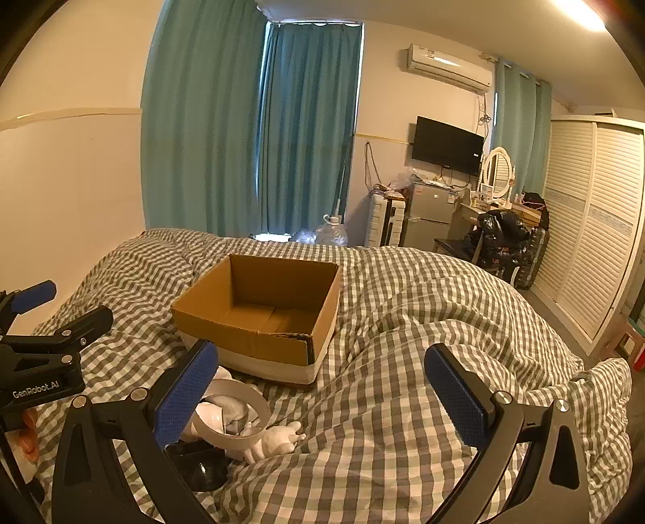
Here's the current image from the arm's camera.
Now find how far the point at x=458, y=412 is from the point at x=498, y=397. Measure in mm. Leave out the unit.
20
If I'm looking through this camera, how far away is the point at x=458, y=412, in mm? Leave out the unit.
77
What's the depth of the point at x=498, y=397 in this frame, in mm? Leave out the unit.
63
